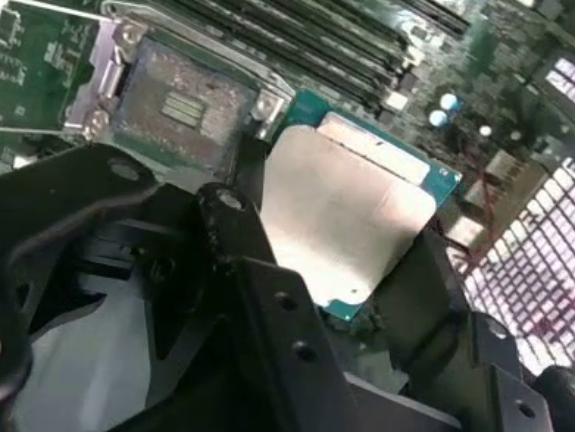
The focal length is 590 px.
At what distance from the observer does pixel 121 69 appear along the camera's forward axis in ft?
0.91

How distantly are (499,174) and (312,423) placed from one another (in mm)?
251

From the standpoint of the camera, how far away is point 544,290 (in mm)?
236

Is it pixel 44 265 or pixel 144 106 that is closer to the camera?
pixel 44 265

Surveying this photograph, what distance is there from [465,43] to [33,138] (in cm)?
21.8

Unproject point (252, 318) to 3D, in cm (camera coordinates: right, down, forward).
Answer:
(-0.5, 1.4, 8.2)

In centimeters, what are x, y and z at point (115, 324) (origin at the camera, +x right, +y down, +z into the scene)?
(-8.5, 5.3, 28.6)

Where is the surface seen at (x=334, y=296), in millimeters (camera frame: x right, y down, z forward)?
(13, 22, 159)

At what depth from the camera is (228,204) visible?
4.44 inches

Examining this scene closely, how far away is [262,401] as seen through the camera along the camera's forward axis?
7.2cm

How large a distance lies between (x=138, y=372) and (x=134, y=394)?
0.01 meters

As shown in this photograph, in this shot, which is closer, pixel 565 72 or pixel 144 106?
pixel 565 72

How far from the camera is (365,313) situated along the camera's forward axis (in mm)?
357

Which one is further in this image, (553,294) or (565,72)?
(565,72)

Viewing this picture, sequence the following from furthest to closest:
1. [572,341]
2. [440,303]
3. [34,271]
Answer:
1. [572,341]
2. [440,303]
3. [34,271]

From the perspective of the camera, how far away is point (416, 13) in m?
0.27

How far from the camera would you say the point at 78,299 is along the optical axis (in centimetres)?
10.1

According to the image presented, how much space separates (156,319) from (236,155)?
4.8cm

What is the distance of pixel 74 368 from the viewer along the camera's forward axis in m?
0.25

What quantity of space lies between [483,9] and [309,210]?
0.18 meters

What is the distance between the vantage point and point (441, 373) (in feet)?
0.38

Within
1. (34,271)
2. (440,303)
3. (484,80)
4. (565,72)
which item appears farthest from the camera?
(484,80)

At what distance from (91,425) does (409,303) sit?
150 millimetres
